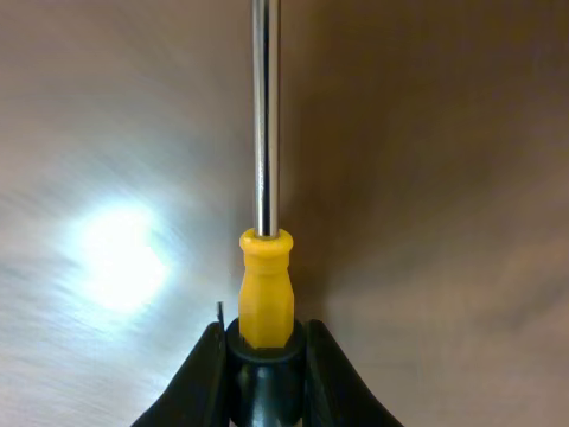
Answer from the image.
**Can you tell me which is farther away, point x=446, y=342 or point x=129, y=56?**
point x=446, y=342

**What is the depth value of point x=391, y=80?**
3.4 inches

**Can you tell how far point x=267, y=85 is from the camera?**
2.9 inches

**Judging by depth only, is point x=1, y=93 nearer to the viewer than point x=554, y=322? Write 1 for yes and 0 for no.**
1

**Depth of point x=280, y=323 from the viewer?**
3.2 inches

**Please determine how far apart point x=554, y=322 and point x=1, y=93 are.**
6.1 inches

